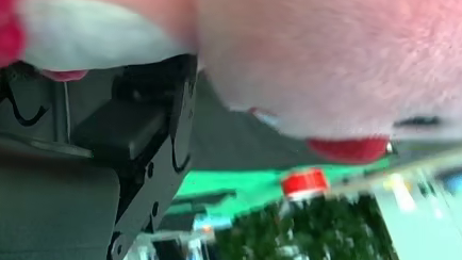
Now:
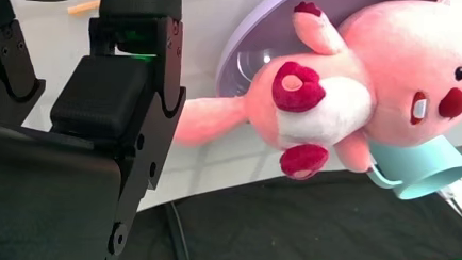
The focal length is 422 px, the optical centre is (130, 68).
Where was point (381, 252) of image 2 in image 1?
[283, 147]
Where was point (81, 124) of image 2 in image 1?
on the gripper
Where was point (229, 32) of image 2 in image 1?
out of view
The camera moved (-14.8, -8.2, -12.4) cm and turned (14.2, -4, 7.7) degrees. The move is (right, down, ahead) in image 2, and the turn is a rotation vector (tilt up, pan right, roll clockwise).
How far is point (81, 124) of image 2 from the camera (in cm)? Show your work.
Same point in image 1: it moves with the camera, so can't triangulate
Estimated depth: about 10.6 cm
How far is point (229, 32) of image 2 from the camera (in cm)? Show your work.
Same point in image 1: out of view, so can't triangulate
Estimated depth: about 34.4 cm
